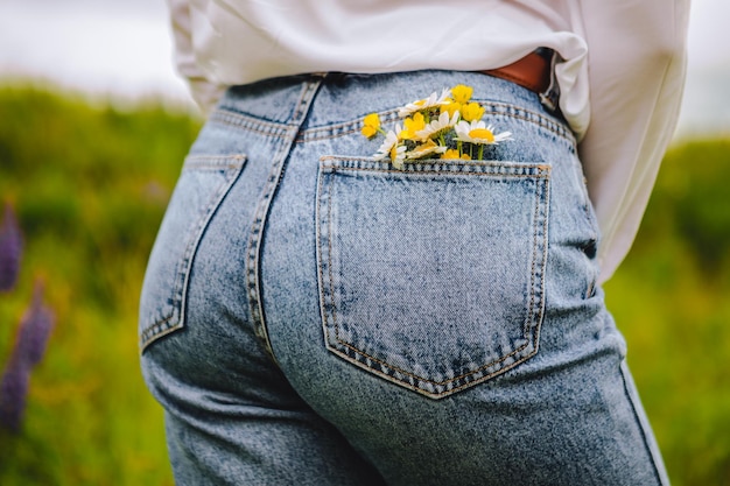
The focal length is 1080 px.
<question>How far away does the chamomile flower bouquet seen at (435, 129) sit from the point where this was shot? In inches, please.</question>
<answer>Approximately 27.5 inches</answer>
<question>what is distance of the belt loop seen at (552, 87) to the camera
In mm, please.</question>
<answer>Approximately 754 millimetres</answer>
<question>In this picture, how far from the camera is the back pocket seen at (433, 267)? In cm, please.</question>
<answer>Approximately 67.4 centimetres</answer>
